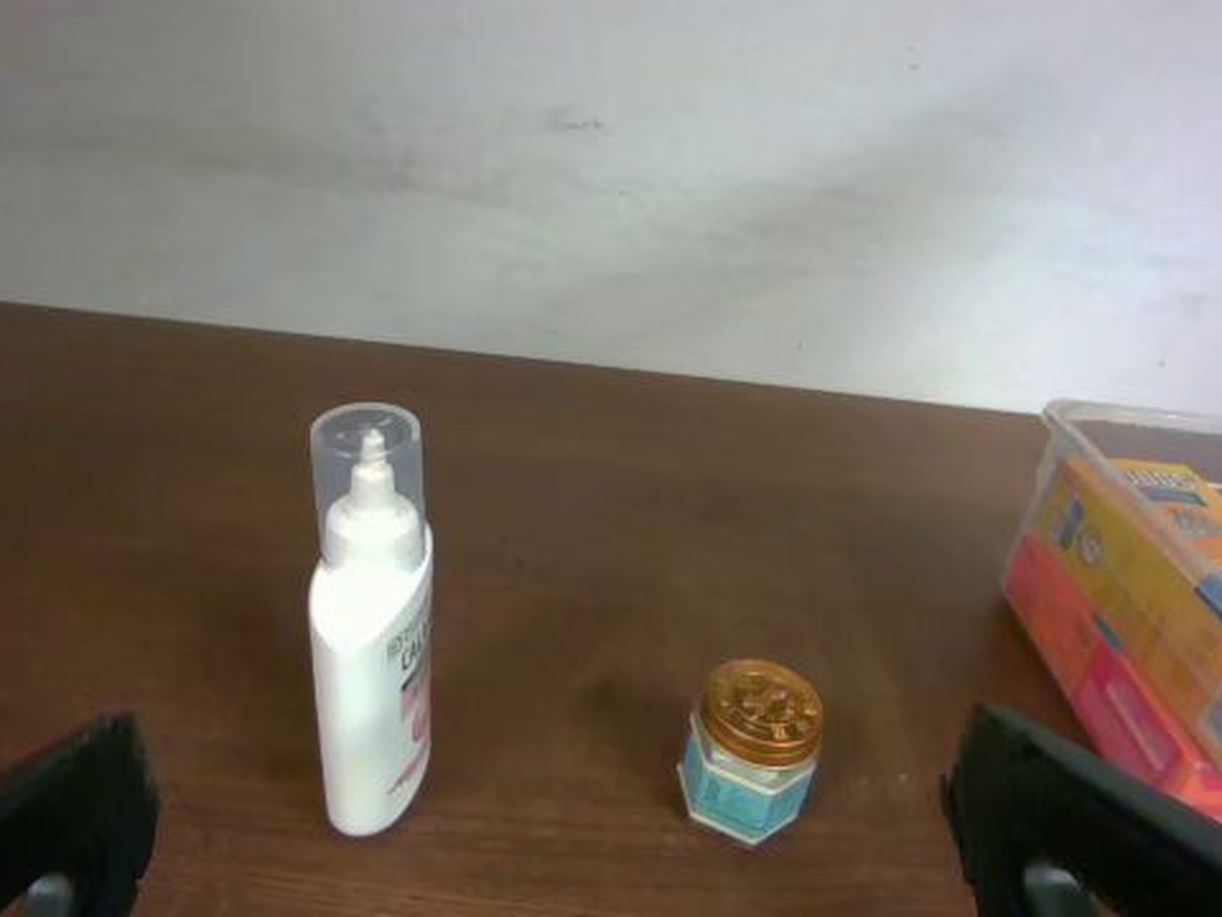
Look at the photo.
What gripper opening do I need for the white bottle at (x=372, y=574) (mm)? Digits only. 34
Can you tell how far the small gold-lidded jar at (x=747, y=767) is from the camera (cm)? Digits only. 26.4
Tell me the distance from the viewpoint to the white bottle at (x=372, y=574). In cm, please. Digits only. 22.6
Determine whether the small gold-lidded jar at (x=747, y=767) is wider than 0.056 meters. no
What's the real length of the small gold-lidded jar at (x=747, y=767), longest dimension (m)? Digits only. 0.058
